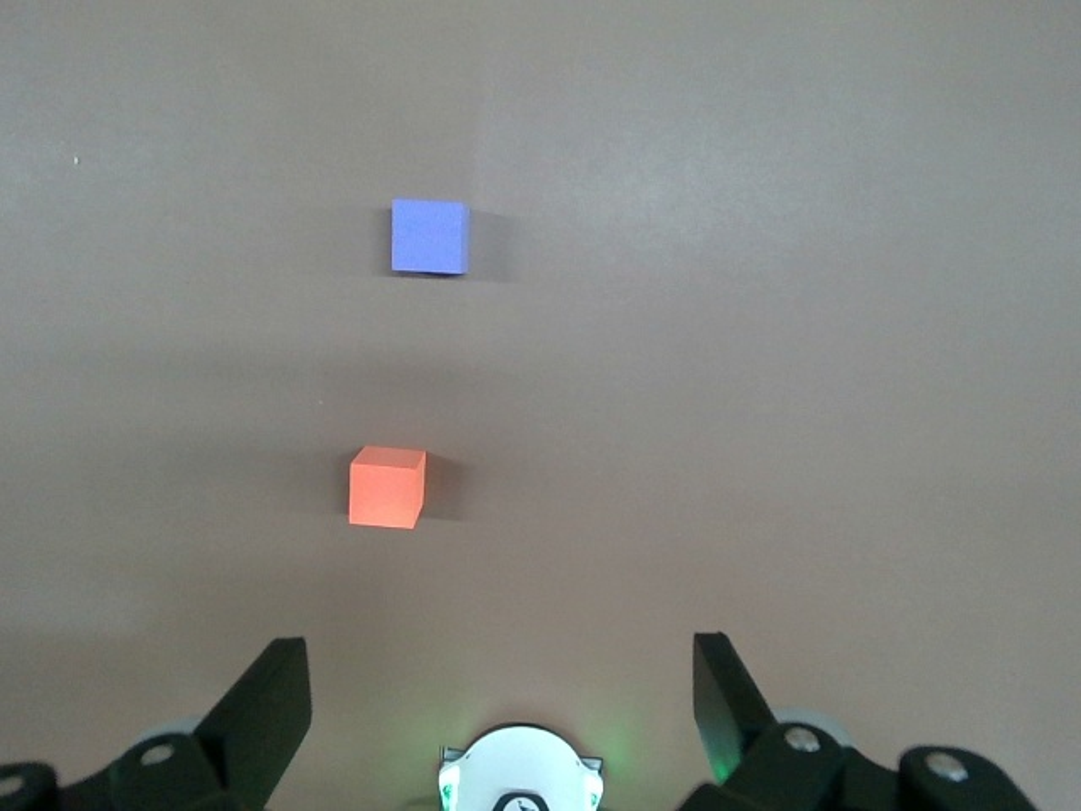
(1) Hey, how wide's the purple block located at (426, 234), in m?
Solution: Approximately 0.069 m.
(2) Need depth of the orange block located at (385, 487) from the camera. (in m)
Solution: Looks like 0.615 m.
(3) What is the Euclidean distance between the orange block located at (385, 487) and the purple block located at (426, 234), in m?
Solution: I get 0.236 m.
